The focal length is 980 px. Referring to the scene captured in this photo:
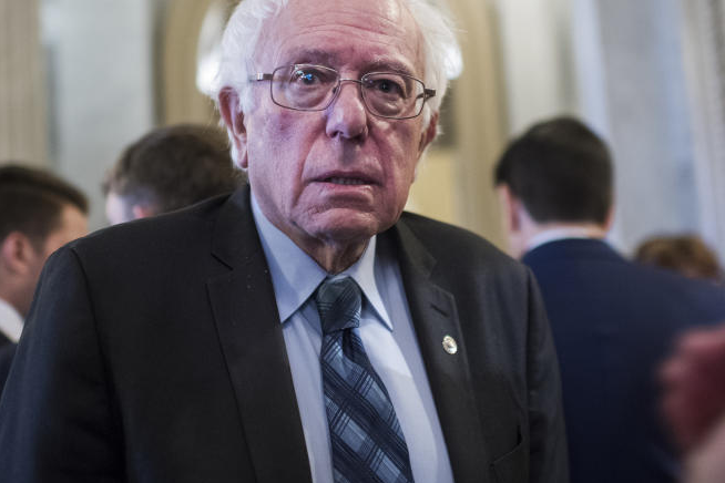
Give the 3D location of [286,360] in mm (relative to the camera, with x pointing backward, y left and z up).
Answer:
(-1755, 135, -212)

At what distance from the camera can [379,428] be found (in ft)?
5.77

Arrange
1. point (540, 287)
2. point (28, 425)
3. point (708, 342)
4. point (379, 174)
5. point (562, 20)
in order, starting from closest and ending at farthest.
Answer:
point (708, 342) → point (28, 425) → point (379, 174) → point (540, 287) → point (562, 20)

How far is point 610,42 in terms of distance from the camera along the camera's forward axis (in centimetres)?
667

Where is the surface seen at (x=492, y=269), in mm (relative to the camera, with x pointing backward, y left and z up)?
(-2122, -281, -61)

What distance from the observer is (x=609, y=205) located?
307 centimetres

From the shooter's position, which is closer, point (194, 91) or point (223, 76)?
point (223, 76)

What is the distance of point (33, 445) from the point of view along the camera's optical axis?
5.32 ft

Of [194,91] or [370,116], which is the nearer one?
[370,116]

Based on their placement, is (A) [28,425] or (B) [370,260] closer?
(A) [28,425]

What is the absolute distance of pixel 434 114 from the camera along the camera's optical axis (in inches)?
89.0

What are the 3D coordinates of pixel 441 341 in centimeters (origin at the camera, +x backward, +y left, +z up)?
(-191, -15, -19)

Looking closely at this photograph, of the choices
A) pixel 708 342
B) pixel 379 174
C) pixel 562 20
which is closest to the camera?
pixel 708 342

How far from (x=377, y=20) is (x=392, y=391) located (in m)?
0.76

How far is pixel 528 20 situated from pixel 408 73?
902 centimetres

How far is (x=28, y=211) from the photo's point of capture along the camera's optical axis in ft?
11.0

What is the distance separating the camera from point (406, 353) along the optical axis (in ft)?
6.29

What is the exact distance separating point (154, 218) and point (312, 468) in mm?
579

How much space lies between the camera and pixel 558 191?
3020mm

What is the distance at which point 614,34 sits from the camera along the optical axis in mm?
6695

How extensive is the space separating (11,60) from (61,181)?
2.64 m

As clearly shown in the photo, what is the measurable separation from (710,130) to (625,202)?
2207mm

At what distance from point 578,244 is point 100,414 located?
1606 millimetres
